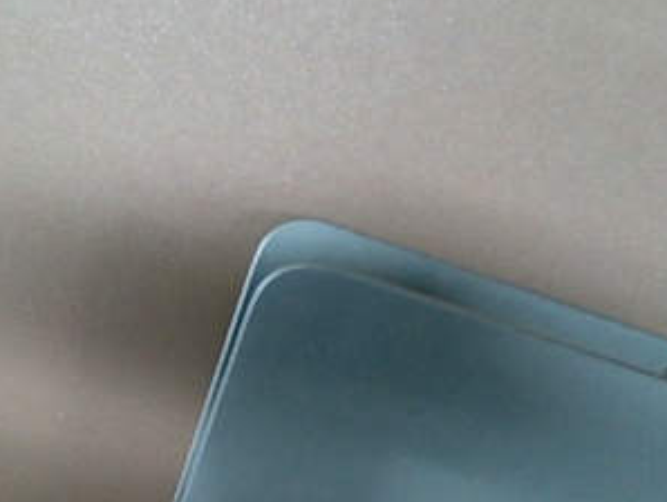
Measured from the camera, pixel column 650, row 364 is 7.0 in away.
Straight-line distance, pixel column 83, row 460 to pixel column 509, row 433: 3.5 in.
Looking through the camera, pixel column 583, row 245 is about 7.0 in away.
Along the camera's viewing axis, pixel column 32, row 191 is 6.6 in out.
Measured from the camera, pixel column 509, row 433 is 6.9 in away.
The range from the camera to pixel column 354, row 173 is 6.8 in.
The depth of pixel column 83, row 460 is 6.9 in.
